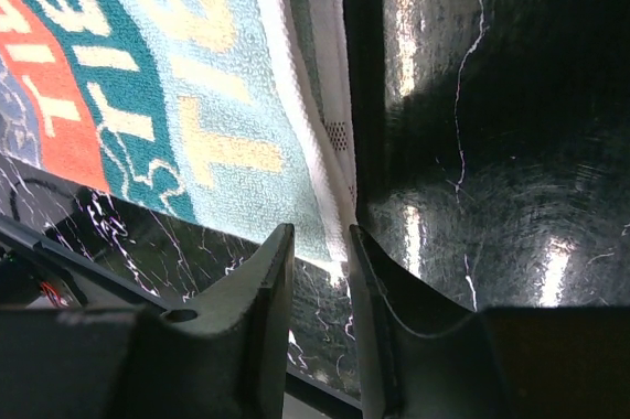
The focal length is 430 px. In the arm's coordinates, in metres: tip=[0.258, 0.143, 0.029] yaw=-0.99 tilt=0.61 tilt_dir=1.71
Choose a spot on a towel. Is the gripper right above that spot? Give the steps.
Towel: pixel (158, 62)
Going straight down, the gripper lands at: (320, 232)
Error right in the image ≈ -0.064 m
Error up in the image ≈ 0.049 m
Image right, in the arm's axes = (cos(yaw), sin(yaw)) = (cos(-0.99), sin(-0.99)) = (0.549, -0.836)
Image up, in the arm's axes = (-sin(yaw), cos(yaw)) = (0.836, 0.549)
Move = error right × image right + error up × image up = -0.064 × (0.549, -0.836) + 0.049 × (0.836, 0.549) = (0.006, 0.080) m
New position = tip + move = (0.258, 0.143) + (0.006, 0.080) = (0.264, 0.223) m
Length of the move = √(0.006² + 0.080²) = 0.080 m
Lined up (within 0.02 m)? 0.080 ≥ 0.02, so no
